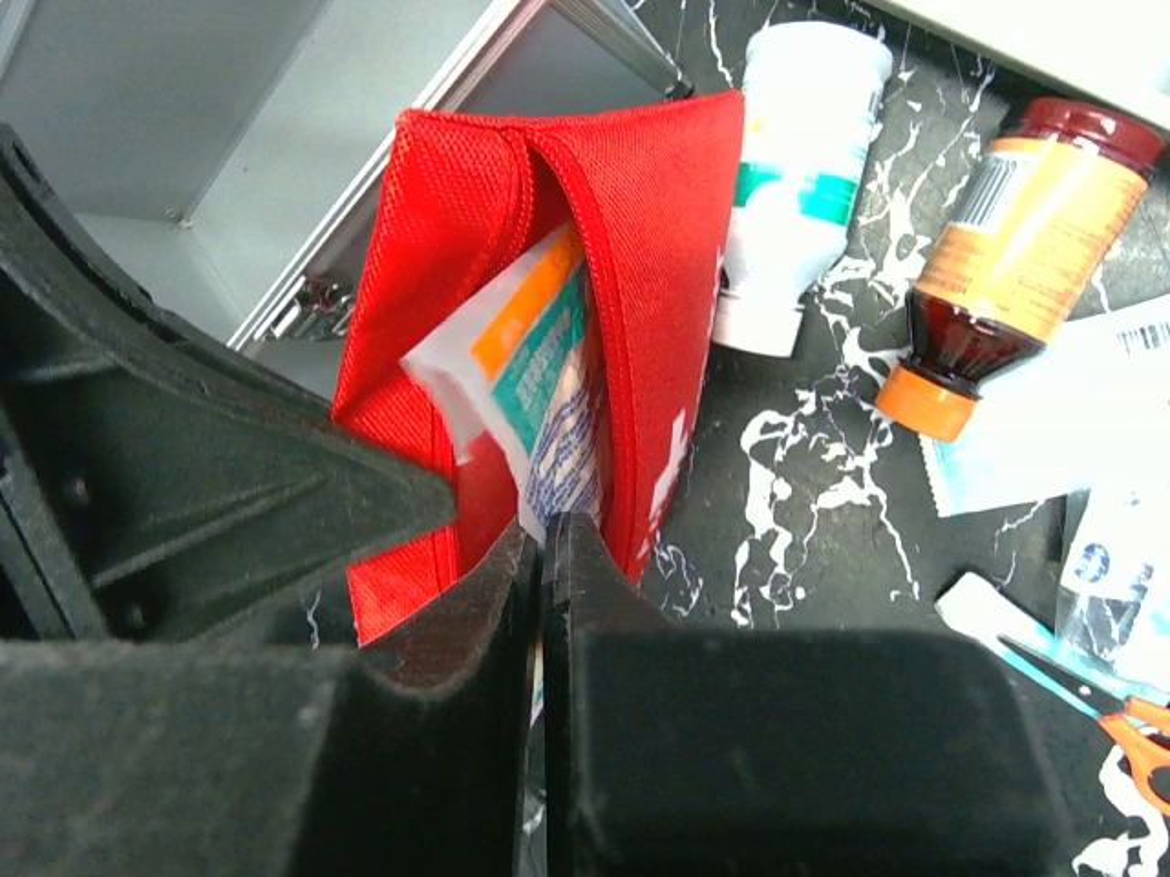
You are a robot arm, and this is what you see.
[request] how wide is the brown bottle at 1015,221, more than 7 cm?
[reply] nope
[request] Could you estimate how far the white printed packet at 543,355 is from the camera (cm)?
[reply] 14.3 cm
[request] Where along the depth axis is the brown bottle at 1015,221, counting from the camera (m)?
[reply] 0.199 m
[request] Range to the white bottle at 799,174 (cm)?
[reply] 22.2 cm
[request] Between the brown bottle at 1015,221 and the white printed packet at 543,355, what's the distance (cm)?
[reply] 14.7 cm
